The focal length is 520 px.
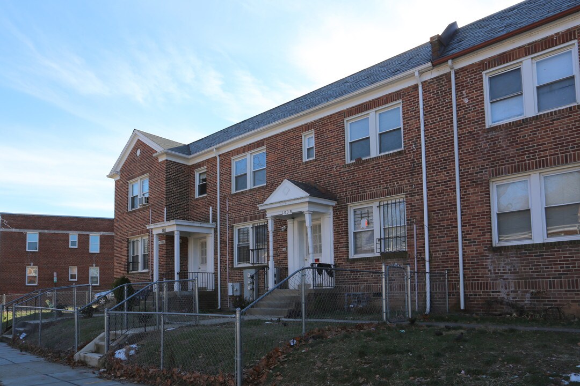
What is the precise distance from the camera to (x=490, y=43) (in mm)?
12203

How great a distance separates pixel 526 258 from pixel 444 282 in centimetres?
204

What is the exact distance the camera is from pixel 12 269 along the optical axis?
4184 cm

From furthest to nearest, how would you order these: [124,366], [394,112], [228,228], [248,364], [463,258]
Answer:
[228,228]
[394,112]
[463,258]
[124,366]
[248,364]

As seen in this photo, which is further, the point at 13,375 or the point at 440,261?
the point at 440,261

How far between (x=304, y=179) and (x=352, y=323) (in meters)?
7.61

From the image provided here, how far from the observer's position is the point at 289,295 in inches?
566

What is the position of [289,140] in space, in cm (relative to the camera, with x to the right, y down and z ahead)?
(-1, -176, 1747)

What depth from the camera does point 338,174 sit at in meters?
15.6

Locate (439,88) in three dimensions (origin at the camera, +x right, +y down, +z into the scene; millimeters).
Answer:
(3848, -2701, 13359)

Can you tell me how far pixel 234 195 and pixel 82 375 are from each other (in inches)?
411

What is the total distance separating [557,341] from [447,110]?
693cm

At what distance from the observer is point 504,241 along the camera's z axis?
11.8m

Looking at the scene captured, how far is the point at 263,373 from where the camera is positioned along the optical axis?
7375mm

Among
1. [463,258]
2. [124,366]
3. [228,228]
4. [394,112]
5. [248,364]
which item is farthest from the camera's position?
[228,228]

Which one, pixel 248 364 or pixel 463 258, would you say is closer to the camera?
pixel 248 364

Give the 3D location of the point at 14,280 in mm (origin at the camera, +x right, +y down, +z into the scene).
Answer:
(-22129, 7060, 41750)

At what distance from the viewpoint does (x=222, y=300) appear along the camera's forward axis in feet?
63.2

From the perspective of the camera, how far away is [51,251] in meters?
44.1

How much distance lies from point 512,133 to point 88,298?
17404 mm

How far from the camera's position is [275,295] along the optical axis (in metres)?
14.7

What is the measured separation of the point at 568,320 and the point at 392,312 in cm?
338

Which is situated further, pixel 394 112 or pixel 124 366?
pixel 394 112
